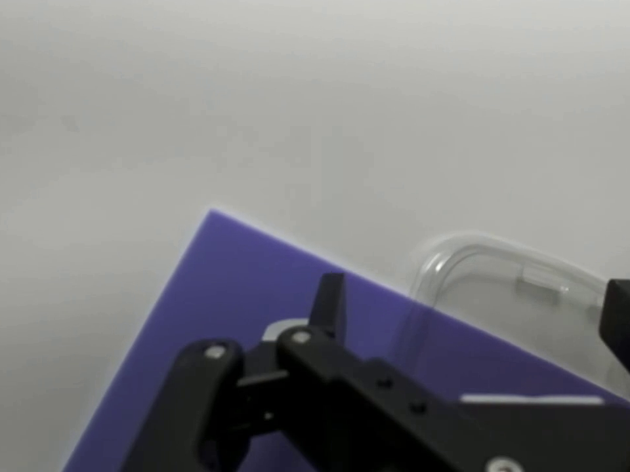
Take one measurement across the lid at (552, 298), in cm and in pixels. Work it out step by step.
True size: about 4.4 cm
Edges: (528, 351), (569, 264)
Apparent size = sqrt((569 - 528)^2 + (351 - 264)^2) = 96 px
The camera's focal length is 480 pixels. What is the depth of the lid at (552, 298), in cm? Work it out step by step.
Distance = focal length * true size / apparent size = 480 * 4.4 / 96 = 22.0 cm
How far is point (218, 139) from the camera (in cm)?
14.6
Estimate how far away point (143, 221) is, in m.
0.143
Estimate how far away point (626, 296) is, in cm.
14.6
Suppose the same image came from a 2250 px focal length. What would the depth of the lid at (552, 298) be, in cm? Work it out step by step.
Distance = focal length * true size / apparent size = 2250 * 4.4 / 96 = 103.1 cm
